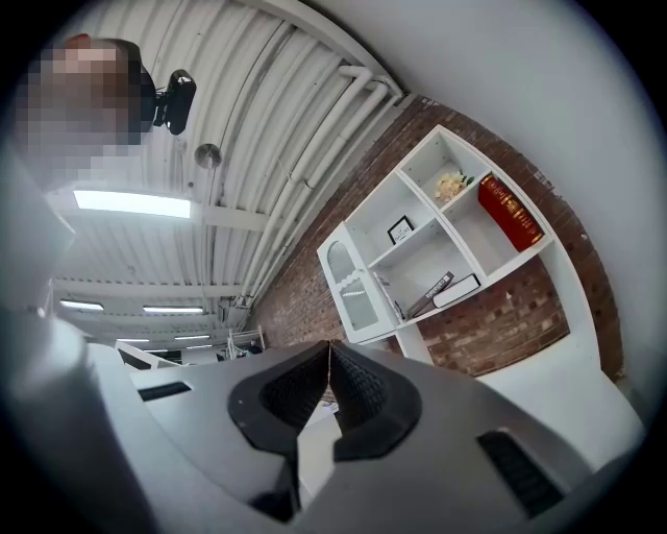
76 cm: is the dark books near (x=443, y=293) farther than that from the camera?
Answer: no
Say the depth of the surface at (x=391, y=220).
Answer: 93.4 cm
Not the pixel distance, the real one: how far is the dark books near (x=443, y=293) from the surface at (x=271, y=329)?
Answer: 286.1 cm
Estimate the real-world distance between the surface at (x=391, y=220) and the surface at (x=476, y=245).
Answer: 50.1 cm
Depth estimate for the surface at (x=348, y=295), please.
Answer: 86.6 cm
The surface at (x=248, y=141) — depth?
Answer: 106.3 cm
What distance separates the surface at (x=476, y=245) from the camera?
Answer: 58.5 cm
